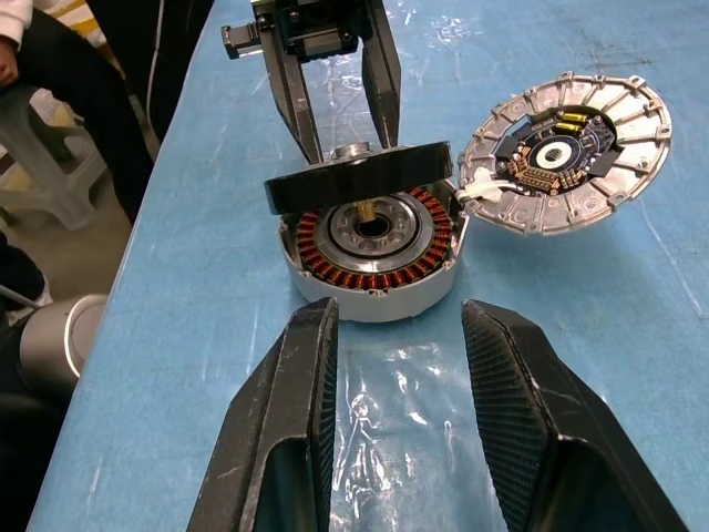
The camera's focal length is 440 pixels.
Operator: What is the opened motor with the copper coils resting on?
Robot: A blue-covered table
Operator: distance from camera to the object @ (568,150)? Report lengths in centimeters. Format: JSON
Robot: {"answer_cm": 19.8}
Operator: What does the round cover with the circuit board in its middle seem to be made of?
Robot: Silvery metal
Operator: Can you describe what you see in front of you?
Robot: An opened motor with a ring of copper coils sits on a blue-covered table beside its detached round metal cover with a circuit board, with black gripper jaws around the scene and people seated in the background.
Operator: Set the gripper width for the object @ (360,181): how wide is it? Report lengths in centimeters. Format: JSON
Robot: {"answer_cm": 1.5}
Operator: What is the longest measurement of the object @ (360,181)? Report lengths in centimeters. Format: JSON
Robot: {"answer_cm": 6.8}
